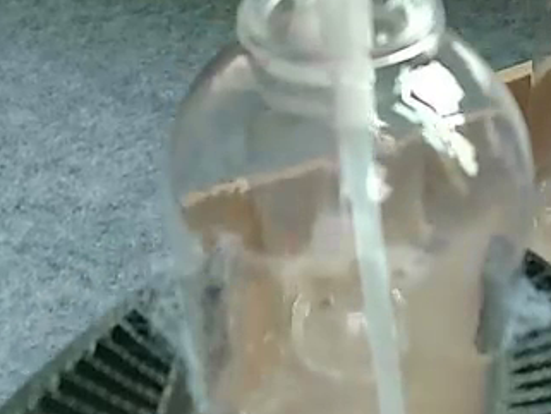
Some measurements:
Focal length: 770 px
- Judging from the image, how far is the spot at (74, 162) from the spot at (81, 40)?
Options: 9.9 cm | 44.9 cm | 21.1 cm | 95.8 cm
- 9.9 cm
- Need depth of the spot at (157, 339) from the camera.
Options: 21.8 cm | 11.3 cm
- 11.3 cm
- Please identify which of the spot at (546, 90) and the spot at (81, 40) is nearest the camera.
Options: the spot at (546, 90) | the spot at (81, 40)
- the spot at (546, 90)
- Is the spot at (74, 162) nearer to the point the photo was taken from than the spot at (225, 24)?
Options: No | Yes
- Yes
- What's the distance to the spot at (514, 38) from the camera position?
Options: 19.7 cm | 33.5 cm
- 33.5 cm
